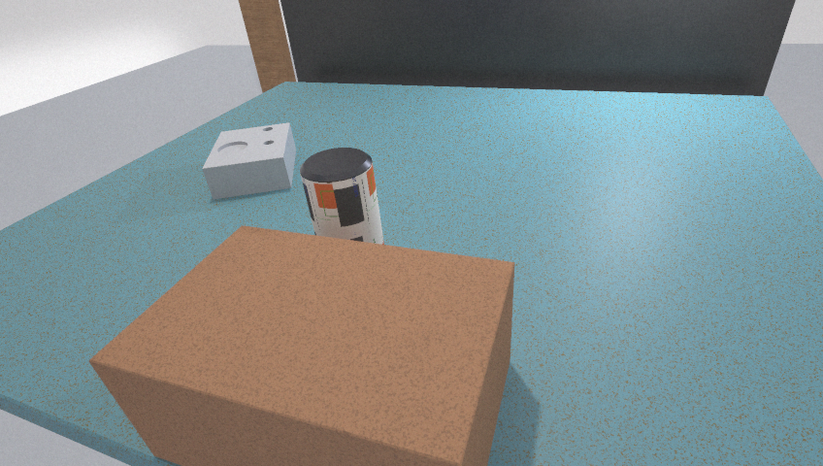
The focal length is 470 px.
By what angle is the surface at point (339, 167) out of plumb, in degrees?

90°

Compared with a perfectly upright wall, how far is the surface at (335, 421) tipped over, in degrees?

90°

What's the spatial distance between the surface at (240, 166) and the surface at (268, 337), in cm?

40.9 cm

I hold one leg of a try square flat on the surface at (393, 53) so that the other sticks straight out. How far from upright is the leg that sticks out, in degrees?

90°

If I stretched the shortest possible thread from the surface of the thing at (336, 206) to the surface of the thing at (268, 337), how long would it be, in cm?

5.1 cm

